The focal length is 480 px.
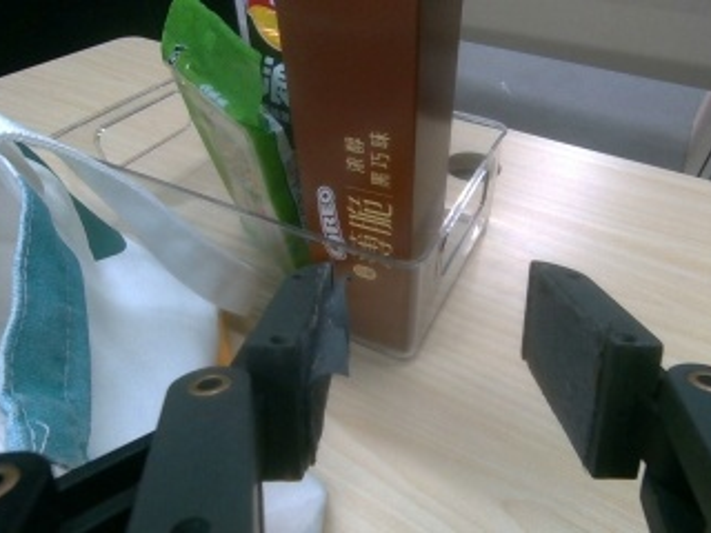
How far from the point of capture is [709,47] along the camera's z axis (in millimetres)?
1196

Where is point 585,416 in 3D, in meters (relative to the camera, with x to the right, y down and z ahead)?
(0.037, 0.024, 0.075)

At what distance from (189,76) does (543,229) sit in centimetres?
26.0

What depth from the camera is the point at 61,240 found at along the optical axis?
166 mm

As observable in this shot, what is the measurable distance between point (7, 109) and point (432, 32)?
0.535 meters

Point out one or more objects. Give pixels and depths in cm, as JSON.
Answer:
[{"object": "green snack pack", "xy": [234, 123], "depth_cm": 21.5}, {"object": "brown cookie box", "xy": [369, 145], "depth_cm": 19.0}]

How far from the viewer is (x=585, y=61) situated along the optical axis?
1.377m

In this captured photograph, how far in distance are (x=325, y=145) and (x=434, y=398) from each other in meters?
0.146

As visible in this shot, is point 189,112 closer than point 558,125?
Yes

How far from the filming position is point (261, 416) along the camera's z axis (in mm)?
72

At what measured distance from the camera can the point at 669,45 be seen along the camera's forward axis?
1240 millimetres

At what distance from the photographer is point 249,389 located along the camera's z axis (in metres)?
0.066

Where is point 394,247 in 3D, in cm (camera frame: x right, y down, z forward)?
(1.8, -0.9, 22.1)

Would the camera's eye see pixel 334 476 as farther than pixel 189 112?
No

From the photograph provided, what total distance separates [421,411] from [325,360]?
0.182 meters

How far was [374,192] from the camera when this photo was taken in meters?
0.204

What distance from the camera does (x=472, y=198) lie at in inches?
11.83

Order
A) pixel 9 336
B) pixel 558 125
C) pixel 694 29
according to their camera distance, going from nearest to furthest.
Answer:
pixel 9 336
pixel 694 29
pixel 558 125
